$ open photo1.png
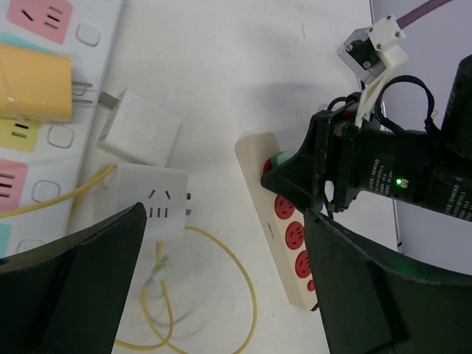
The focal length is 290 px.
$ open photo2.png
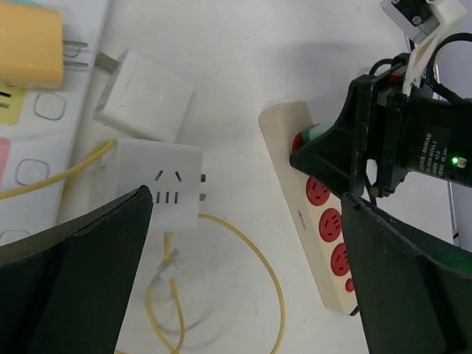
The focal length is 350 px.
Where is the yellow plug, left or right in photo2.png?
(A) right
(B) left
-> B
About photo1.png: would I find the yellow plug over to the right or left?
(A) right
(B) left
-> B
